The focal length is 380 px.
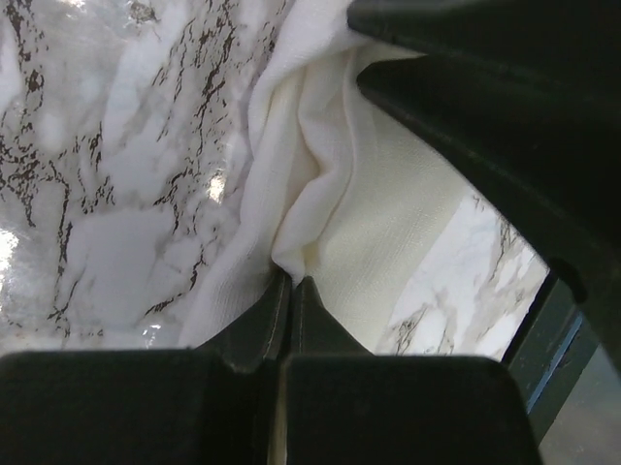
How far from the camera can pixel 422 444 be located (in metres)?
0.029

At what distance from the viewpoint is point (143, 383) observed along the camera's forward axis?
32mm

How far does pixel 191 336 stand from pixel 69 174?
0.225ft

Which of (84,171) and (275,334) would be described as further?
(84,171)

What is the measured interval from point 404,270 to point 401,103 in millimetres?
86

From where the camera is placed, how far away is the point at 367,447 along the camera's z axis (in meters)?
0.029

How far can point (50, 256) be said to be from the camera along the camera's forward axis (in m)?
0.112

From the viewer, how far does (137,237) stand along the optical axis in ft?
0.400

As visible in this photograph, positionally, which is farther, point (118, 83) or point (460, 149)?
point (118, 83)

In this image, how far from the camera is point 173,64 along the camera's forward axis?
0.361ft

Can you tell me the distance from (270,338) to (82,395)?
0.055 m

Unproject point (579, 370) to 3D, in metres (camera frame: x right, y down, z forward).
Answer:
(0.244, 0.122, 0.343)

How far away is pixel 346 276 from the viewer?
15.4 centimetres

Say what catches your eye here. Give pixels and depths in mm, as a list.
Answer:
- soft cream cloth napkin (340, 223): 142 mm

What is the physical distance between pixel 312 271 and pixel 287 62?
0.241 feet

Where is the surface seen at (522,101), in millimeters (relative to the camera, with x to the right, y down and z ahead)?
(43, -28, 77)

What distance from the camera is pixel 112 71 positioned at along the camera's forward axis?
10.4 centimetres

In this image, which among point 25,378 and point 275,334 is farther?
point 275,334
